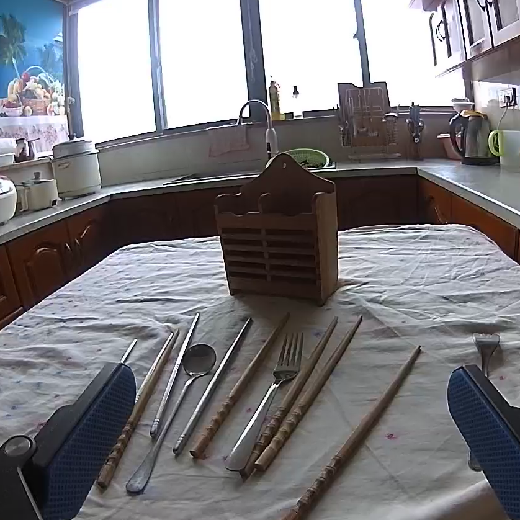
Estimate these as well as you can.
**Question:** When adding a border on one side to centre the kettle, which side gets the border, right or left?
**Answer:** right

**Question:** Nudging the kettle so it sits nearer the image's vertical centre line means moving it which way, right or left?
**Answer:** left

